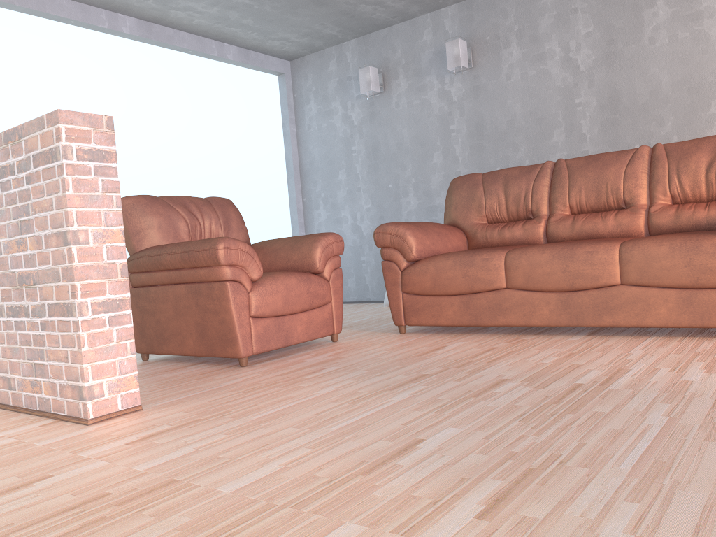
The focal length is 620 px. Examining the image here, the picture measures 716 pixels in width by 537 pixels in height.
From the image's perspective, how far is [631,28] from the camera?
4.34 m

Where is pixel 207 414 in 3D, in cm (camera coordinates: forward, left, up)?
(208, 51, -49)

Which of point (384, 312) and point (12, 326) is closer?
point (12, 326)

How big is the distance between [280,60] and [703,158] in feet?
13.6

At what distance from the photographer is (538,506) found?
1.16m

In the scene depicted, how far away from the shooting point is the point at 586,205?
3.60 m

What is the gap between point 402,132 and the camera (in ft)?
18.1

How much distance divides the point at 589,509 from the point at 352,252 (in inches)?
193

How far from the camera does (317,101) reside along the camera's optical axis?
240 inches

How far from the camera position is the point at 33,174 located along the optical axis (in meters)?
2.18

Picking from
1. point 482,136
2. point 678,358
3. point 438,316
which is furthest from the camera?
point 482,136

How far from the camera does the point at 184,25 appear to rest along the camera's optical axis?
5.09 m

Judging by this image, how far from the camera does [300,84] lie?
620 centimetres

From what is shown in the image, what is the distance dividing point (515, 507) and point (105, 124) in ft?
6.01

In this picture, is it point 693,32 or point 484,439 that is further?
point 693,32

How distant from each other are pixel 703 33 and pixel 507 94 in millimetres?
1376

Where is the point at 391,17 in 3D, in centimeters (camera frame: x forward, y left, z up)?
(530, -28, 215)

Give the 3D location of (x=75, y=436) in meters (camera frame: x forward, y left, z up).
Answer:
(1.95, 0.89, -0.53)

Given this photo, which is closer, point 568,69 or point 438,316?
point 438,316

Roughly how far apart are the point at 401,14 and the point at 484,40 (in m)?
0.78

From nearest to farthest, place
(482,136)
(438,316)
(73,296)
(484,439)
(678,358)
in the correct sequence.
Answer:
(484,439) → (73,296) → (678,358) → (438,316) → (482,136)

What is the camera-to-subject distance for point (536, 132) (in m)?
4.80

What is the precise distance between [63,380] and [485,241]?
2.56 meters
